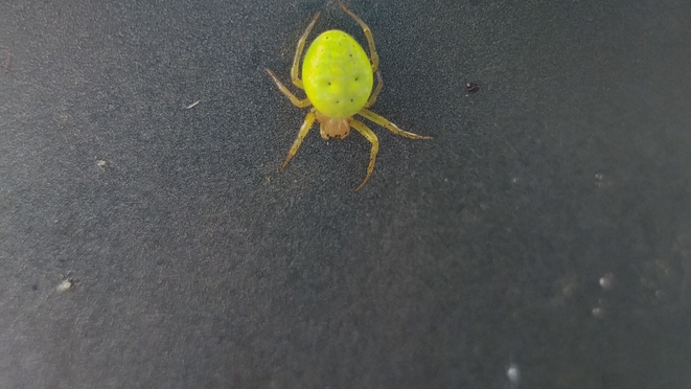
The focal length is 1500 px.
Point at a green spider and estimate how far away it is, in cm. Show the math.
Pixel: (338, 88)
Opposite edges: (317, 14), (364, 185)
Size in pixels = √((364 - 317)² + (185 - 14)²) = 177 px
Real size ≈ 1.2 cm
Depth = focal length · real size / size in pixels = 1500 · 1.2 / 177 = 10.2 cm
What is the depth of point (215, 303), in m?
0.101
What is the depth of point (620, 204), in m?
0.105
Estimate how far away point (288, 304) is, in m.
0.101
